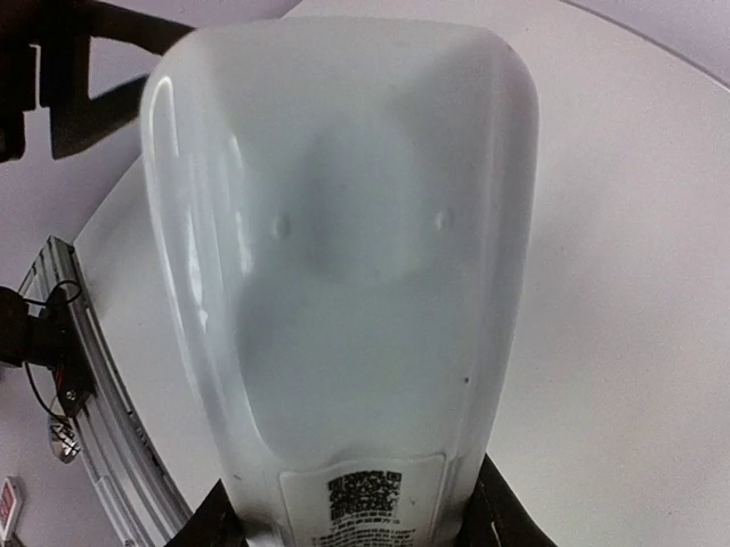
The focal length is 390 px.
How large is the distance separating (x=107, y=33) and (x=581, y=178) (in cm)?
33.8

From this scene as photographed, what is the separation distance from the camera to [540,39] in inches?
13.82

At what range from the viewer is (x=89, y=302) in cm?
45.6

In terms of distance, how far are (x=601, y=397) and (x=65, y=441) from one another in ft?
1.946

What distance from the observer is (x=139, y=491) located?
12.89 inches

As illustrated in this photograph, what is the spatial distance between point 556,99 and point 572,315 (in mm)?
211

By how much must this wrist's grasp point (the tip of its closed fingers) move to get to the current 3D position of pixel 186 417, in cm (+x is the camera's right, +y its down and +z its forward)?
(-16.8, 9.0, 25.3)

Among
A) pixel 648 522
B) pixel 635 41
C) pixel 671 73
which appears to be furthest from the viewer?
pixel 635 41

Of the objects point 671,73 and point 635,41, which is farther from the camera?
point 635,41

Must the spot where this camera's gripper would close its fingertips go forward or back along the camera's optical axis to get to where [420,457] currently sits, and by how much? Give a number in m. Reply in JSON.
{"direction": "back", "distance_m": 0.033}

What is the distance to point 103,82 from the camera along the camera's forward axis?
43.2 cm

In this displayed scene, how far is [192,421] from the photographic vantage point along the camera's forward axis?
0.343 m

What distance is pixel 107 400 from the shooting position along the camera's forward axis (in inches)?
14.98

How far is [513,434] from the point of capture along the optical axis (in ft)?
0.822

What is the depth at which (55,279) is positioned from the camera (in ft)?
1.591

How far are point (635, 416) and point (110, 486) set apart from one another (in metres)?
0.514

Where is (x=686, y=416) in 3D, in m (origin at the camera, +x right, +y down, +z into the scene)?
(0.243, 0.105, 0.205)

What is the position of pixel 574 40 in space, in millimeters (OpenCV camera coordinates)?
(242, -260, 337)

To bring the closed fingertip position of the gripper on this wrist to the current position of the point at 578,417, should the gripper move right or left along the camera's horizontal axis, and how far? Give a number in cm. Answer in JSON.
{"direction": "right", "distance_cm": 16.0}

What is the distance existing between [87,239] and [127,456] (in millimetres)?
343

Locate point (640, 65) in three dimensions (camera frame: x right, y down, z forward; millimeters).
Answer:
(303, -223, 301)

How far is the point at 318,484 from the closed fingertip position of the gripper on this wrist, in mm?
38

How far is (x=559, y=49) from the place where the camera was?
0.339 m

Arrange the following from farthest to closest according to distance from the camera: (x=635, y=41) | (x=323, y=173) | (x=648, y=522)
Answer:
(x=635, y=41), (x=648, y=522), (x=323, y=173)

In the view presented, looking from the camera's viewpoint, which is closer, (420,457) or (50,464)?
(420,457)

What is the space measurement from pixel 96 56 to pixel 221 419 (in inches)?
22.81
